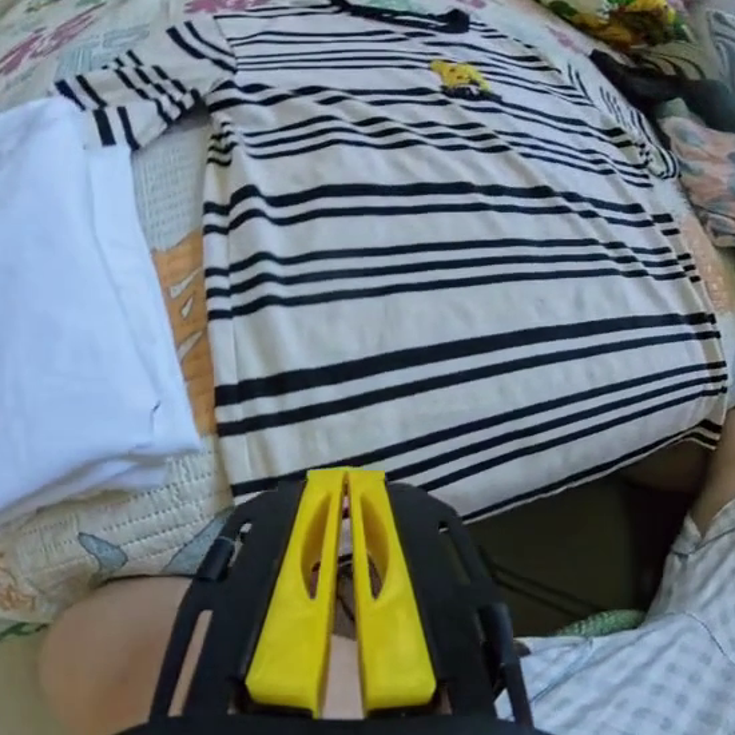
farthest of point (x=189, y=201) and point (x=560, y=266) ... point (x=560, y=266)
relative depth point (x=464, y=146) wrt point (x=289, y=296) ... 83 mm
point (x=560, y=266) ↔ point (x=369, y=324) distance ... 196 mm
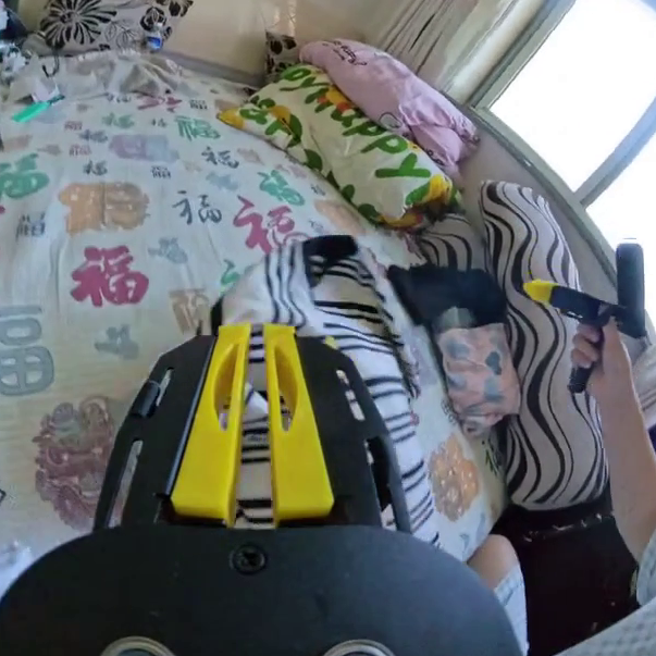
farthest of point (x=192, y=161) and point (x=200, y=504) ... point (x=192, y=161)
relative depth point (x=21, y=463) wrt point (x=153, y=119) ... -484 mm
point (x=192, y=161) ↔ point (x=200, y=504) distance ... 815 mm
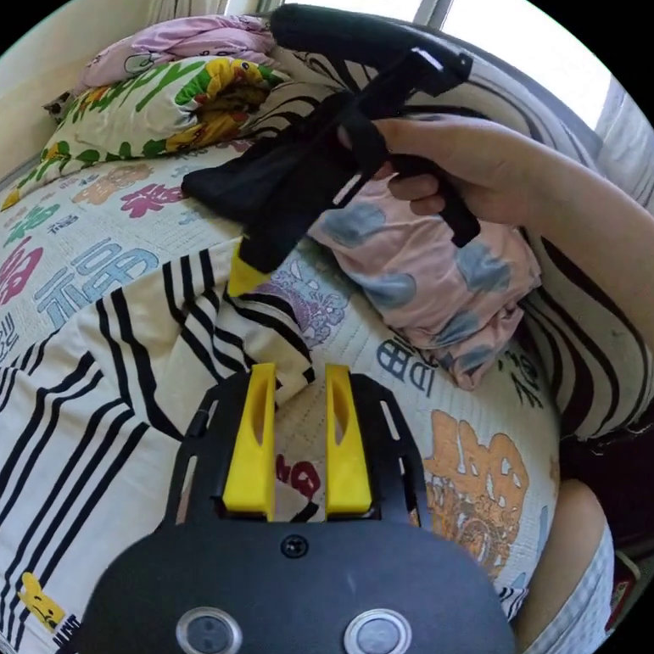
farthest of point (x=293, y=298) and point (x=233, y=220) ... point (x=233, y=220)
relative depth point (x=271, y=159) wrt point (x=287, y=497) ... 168 mm
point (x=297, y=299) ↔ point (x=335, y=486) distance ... 187 mm
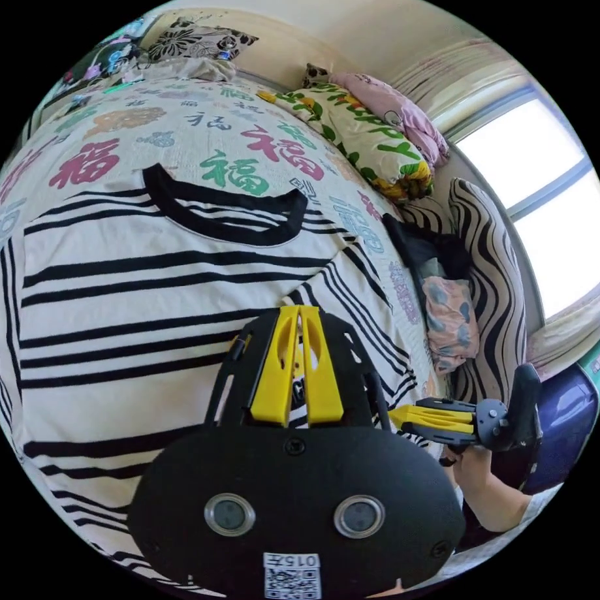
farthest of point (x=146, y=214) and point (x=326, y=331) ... point (x=146, y=214)
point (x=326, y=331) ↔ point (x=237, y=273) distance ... 106 mm
